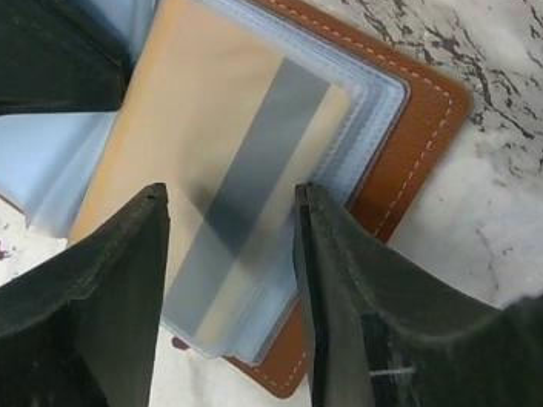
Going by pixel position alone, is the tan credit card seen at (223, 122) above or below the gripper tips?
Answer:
above
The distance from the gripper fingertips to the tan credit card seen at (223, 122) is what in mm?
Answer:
around 20 millimeters
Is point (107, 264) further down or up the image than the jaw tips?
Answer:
down
